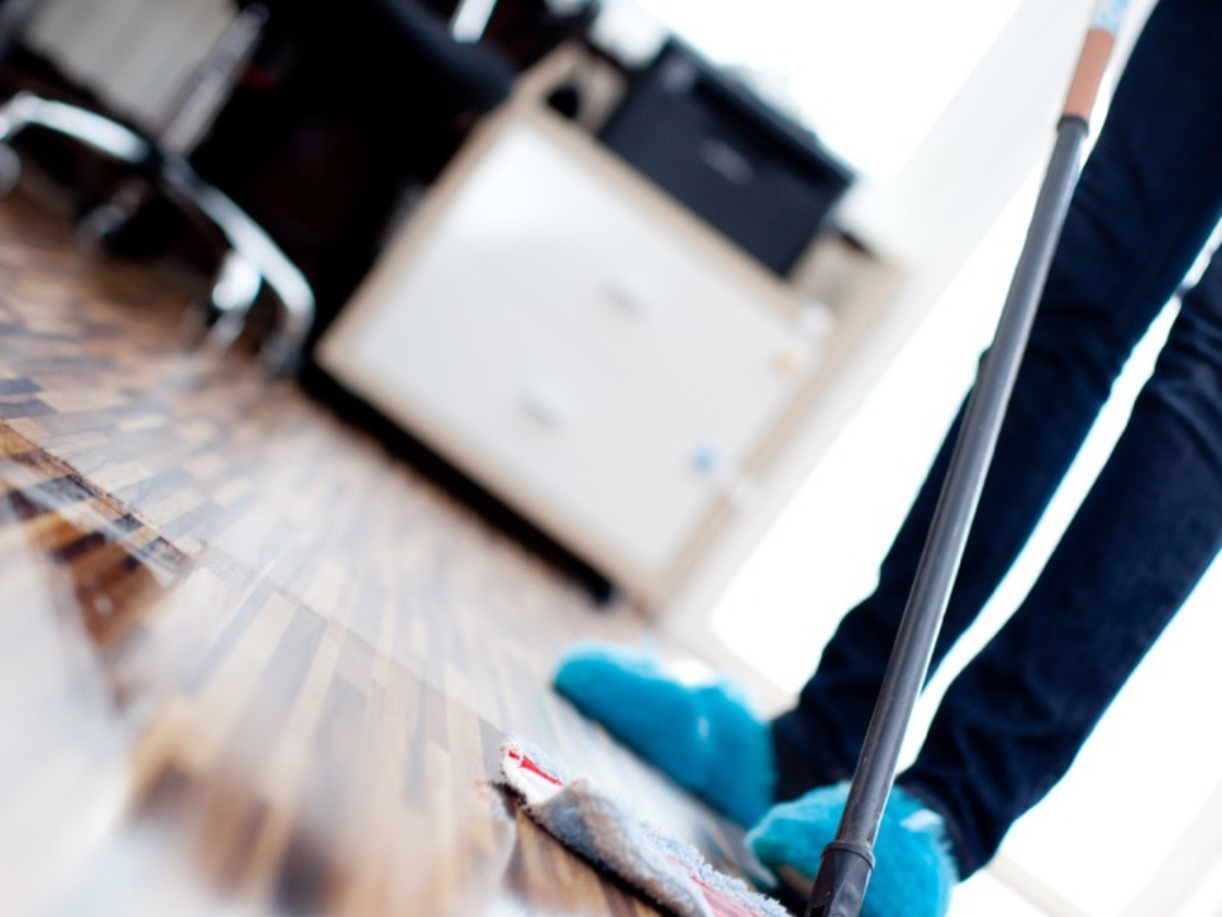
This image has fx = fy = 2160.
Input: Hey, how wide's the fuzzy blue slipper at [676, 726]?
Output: 0.09 meters
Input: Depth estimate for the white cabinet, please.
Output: 3.29 meters
